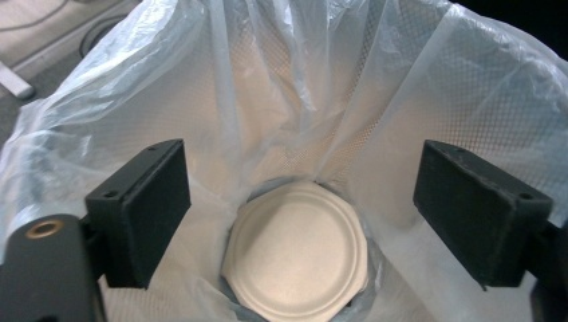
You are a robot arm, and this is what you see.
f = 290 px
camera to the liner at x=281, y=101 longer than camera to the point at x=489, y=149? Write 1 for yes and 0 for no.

1

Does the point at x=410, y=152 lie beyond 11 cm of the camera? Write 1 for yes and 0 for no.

1

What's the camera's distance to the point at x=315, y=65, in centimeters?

20.4

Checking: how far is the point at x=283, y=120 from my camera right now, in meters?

0.244

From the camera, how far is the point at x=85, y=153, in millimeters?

125

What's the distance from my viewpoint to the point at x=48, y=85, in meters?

1.264

